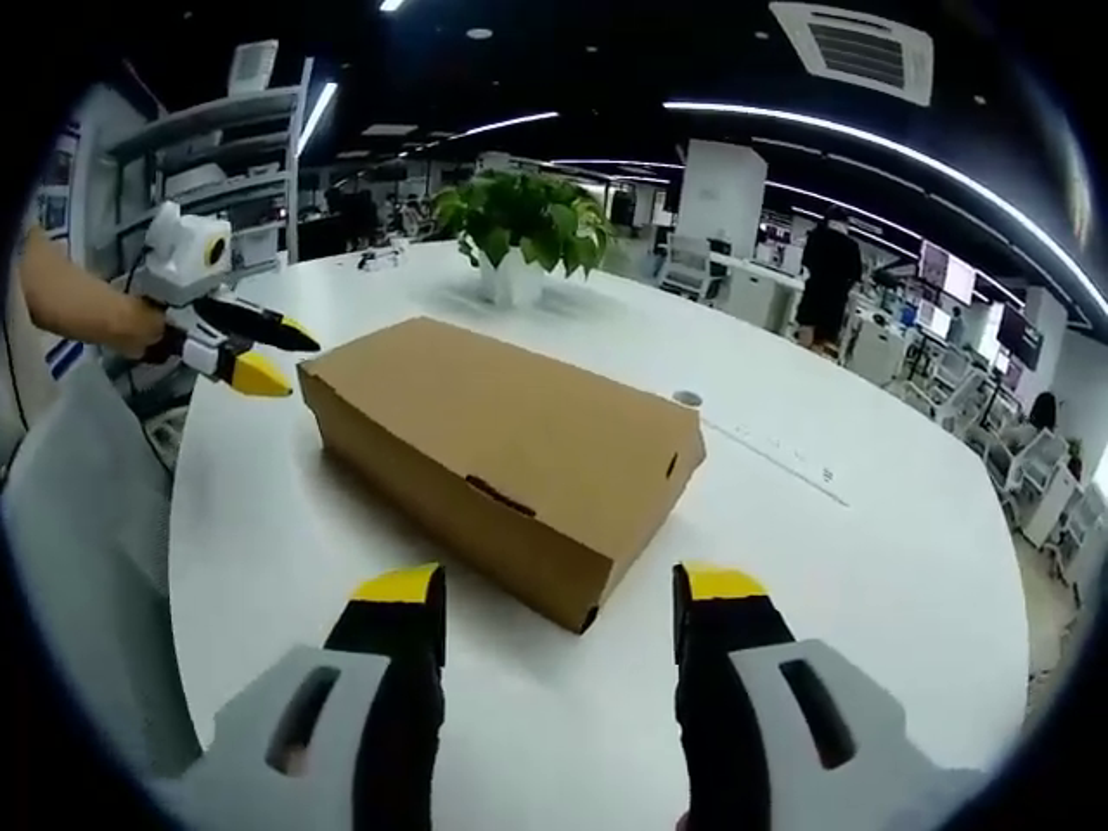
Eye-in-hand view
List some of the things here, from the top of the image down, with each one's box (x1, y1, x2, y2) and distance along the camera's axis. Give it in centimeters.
green potted plant: [433, 171, 611, 306], 61.0 cm
white office chair: [660, 235, 725, 305], 299.7 cm
brown cardboard box: [300, 319, 705, 632], 18.0 cm

